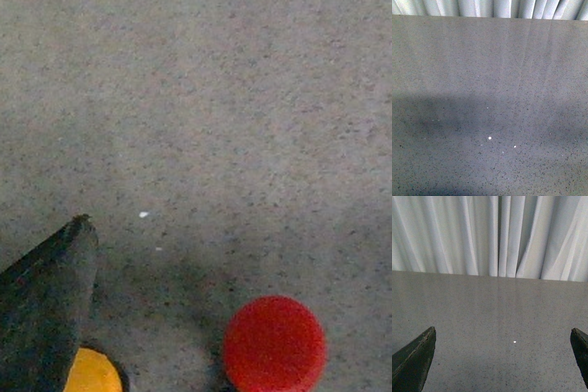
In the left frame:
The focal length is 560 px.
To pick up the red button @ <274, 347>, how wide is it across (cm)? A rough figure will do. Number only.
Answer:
4
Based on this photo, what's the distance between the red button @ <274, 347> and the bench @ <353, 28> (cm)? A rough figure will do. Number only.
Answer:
27
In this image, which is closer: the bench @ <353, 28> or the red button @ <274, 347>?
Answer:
red button
